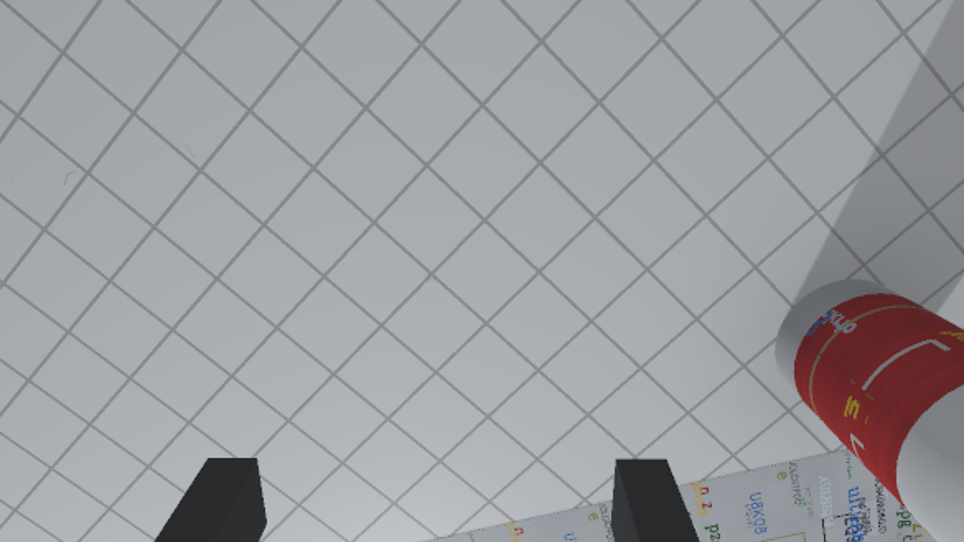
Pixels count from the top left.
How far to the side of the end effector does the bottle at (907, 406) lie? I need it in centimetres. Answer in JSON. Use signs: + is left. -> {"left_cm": -10.9}
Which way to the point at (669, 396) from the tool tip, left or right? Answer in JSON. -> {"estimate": "right"}
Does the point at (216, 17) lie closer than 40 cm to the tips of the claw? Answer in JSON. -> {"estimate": true}
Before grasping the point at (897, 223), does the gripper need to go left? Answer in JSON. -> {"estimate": false}
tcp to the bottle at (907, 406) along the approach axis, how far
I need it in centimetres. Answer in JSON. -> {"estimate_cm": 4.1}
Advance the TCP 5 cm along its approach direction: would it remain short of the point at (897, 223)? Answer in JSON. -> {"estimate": true}
